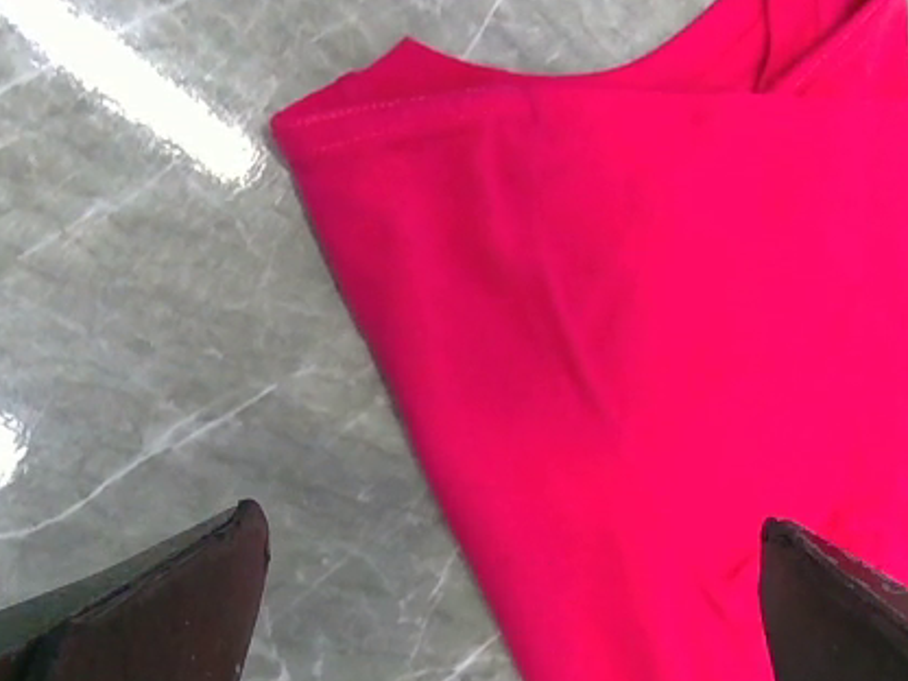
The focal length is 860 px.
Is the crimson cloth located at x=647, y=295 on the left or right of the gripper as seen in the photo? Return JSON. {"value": "right"}
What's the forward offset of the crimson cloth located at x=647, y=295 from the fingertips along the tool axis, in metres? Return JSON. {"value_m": 0.162}
